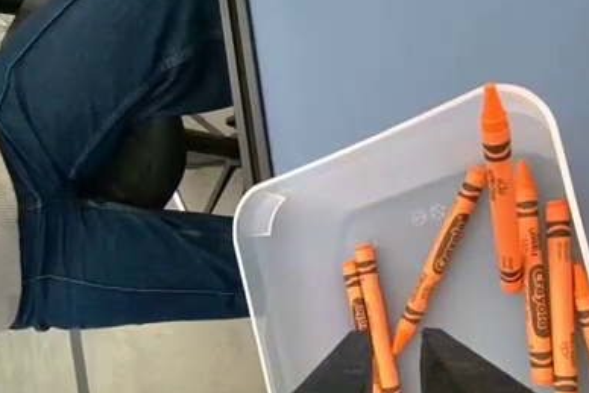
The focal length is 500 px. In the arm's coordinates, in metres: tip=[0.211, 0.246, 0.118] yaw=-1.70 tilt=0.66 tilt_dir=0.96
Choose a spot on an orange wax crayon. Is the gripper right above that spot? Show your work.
Orange wax crayon: pixel (363, 251)
Going straight down, the gripper lands at: (531, 298)
Error right in the image ≈ -0.079 m
Error up in the image ≈ 0.017 m
Image right, in the arm's axes = (cos(yaw), sin(yaw)) = (cos(-1.70), sin(-1.70)) = (-0.129, -0.992)
Image up, in the arm's axes = (-sin(yaw), cos(yaw)) = (0.992, -0.129)
Move = error right × image right + error up × image up = -0.079 × (-0.129, -0.992) + 0.017 × (0.992, -0.129) = (0.027, 0.076) m
New position = tip + move = (0.211, 0.246) + (0.027, 0.076) = (0.238, 0.322) m
Distance to move = √(0.027² + 0.076²) = 0.081 m
Lined up (within 0.02 m)? 0.081 ≥ 0.02, so no
